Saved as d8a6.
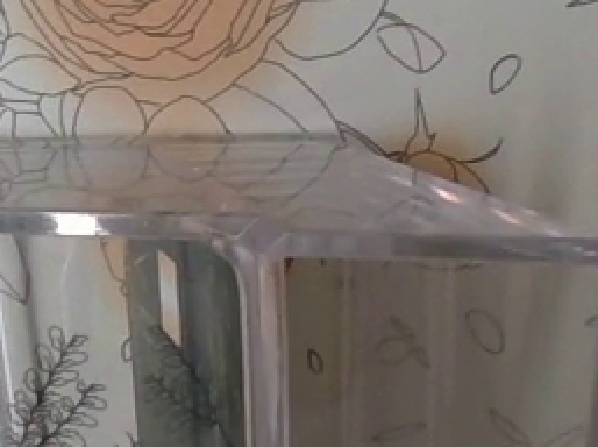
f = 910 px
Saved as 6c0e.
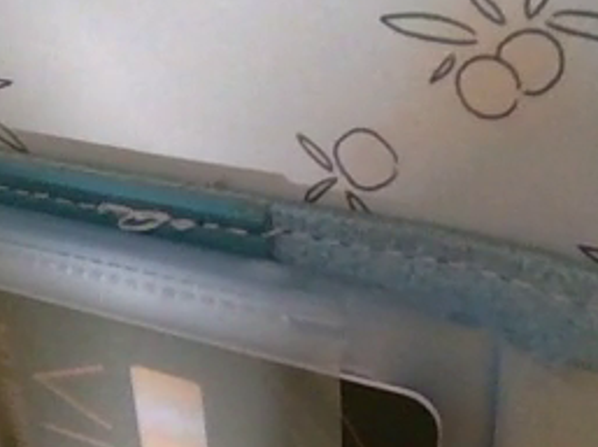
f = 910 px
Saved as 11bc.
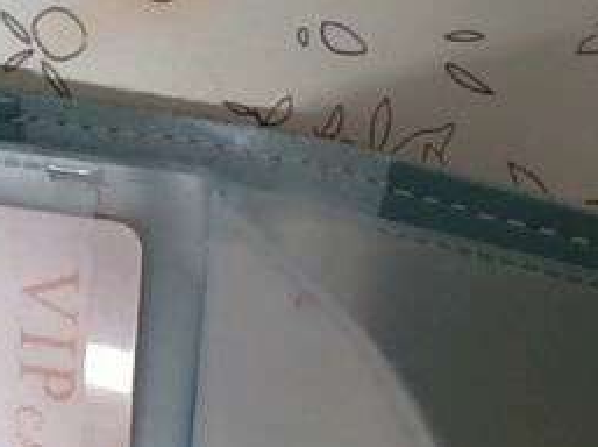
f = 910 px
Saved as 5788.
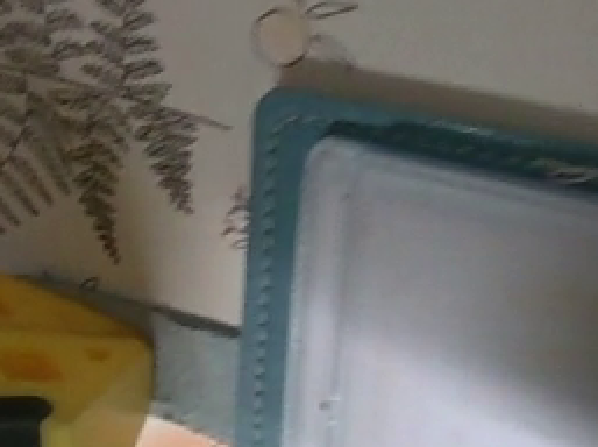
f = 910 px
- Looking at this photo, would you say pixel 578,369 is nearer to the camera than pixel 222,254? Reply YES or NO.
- YES
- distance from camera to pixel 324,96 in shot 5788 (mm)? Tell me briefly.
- It's about 126 mm away.
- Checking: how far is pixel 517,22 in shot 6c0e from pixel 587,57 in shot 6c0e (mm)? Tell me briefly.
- Close to 6 mm.
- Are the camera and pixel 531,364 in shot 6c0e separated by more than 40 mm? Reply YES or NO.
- YES
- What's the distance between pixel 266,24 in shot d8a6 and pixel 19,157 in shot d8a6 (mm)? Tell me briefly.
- ~41 mm
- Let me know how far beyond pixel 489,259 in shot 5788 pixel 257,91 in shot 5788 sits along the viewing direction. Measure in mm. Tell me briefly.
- 22 mm.
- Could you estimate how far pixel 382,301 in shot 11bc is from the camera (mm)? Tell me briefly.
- I'd say 90 mm.
